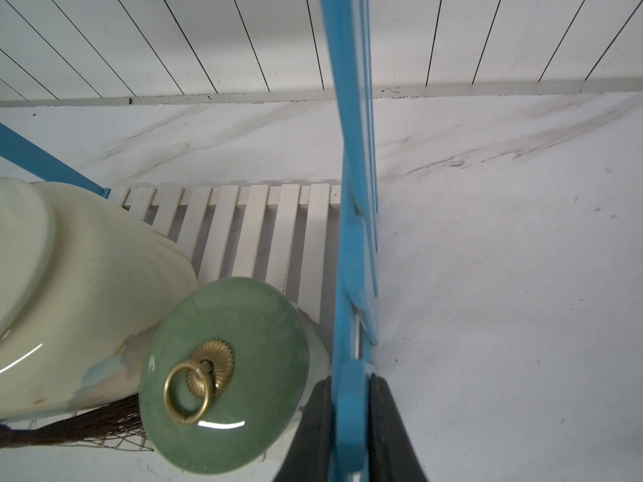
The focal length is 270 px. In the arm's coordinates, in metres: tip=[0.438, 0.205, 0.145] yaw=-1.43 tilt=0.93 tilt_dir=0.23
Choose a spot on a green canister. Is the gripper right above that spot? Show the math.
Green canister: at (223, 387)
Where the gripper would land: (353, 395)
Gap right in the image ≈ -0.054 m
Gap up in the image ≈ 0.002 m
Image right, in the arm's axes = (cos(yaw), sin(yaw)) = (cos(-1.43), sin(-1.43)) = (0.140, -0.990)
Image up, in the arm's axes = (-sin(yaw), cos(yaw)) = (0.990, 0.140)
Move = gap right * image right + gap up * image up = -0.054 * (0.140, -0.990) + 0.002 * (0.990, 0.140) = (-0.006, 0.054) m
Target = tip + move = (0.438, 0.205) + (-0.006, 0.054) = (0.432, 0.259) m
Distance to move = sqrt((-0.006)^2 + 0.054^2) = 0.054 m
Lined up (within 0.02 m)? 0.054 >= 0.02, so no
